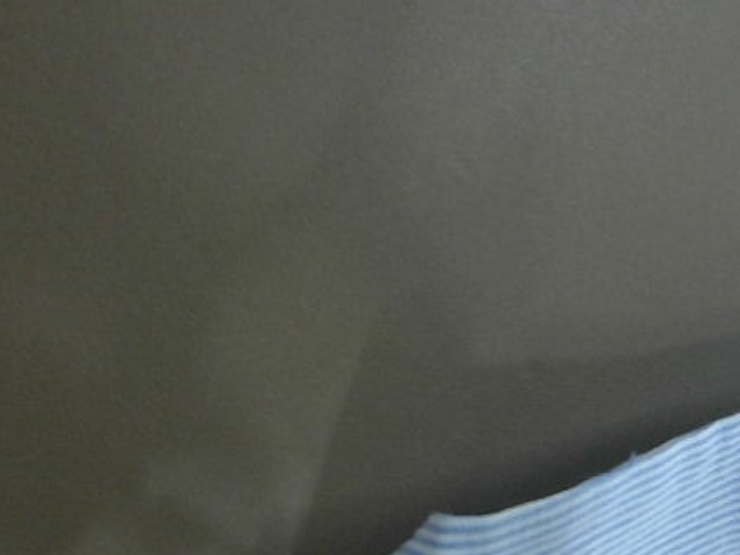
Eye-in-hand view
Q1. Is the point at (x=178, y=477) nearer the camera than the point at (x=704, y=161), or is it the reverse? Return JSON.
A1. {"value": "point at (x=178, y=477)"}

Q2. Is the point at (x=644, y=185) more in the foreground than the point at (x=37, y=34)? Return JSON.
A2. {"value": false}

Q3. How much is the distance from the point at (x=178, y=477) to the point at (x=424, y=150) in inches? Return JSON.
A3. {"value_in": 3.1}

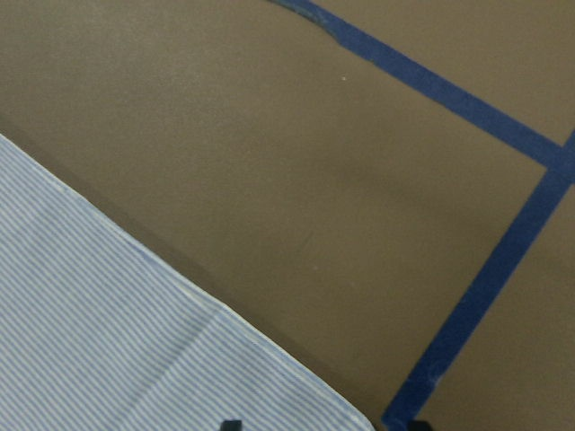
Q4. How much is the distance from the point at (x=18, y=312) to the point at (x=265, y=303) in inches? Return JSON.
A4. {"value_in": 4.2}

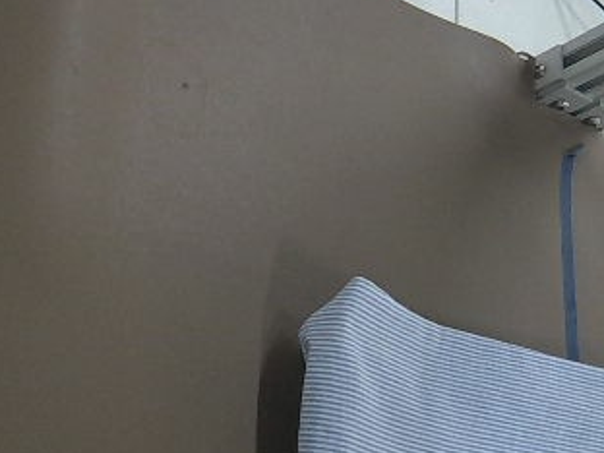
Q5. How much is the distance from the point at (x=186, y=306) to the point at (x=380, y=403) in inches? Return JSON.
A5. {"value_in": 4.3}

